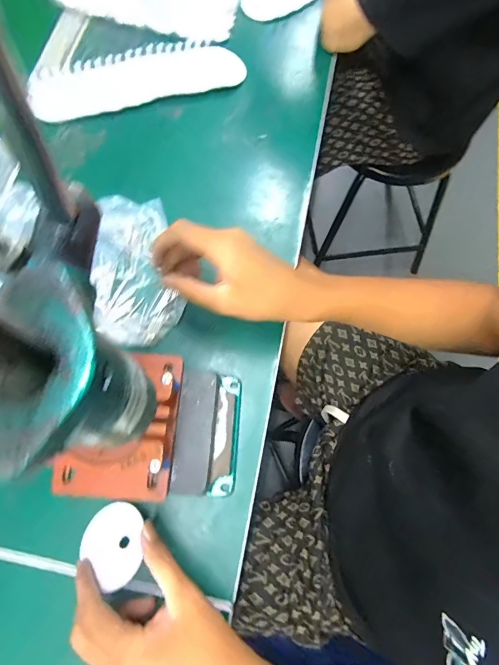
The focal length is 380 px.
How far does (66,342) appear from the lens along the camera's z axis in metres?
0.121

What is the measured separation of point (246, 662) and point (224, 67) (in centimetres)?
62.9

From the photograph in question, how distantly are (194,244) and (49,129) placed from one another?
32.2 centimetres

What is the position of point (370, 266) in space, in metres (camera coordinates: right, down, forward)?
(0.398, -0.217, 1.263)

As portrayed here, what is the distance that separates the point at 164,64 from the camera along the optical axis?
49.1cm

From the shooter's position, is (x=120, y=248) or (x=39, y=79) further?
(x=39, y=79)

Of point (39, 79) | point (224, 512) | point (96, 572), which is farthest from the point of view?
point (39, 79)

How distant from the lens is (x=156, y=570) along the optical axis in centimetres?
30.0

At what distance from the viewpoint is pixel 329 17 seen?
0.495 m

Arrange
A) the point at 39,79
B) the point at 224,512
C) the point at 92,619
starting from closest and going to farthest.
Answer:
1. the point at 92,619
2. the point at 224,512
3. the point at 39,79

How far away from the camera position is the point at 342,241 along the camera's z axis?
1.537m

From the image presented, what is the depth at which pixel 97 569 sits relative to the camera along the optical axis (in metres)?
0.316

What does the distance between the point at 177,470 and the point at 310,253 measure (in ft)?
2.855

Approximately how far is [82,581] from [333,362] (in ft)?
1.273

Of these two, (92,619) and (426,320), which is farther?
(426,320)

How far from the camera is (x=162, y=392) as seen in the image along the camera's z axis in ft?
0.915

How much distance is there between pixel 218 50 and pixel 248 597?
0.699 m

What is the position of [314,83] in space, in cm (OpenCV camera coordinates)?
(9.2, -35.0, 54.0)

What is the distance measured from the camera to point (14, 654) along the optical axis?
45.3 cm

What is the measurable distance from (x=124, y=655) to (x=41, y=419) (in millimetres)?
250

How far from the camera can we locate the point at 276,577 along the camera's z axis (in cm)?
48.1

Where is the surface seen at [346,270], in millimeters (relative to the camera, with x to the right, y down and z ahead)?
(313, -198, 1237)

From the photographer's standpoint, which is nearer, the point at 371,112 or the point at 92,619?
the point at 92,619
